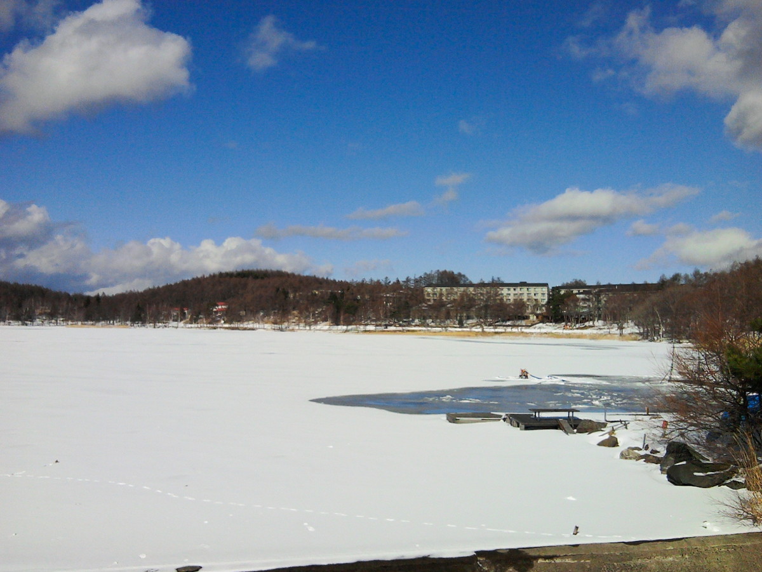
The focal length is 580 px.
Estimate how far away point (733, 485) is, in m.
7.816
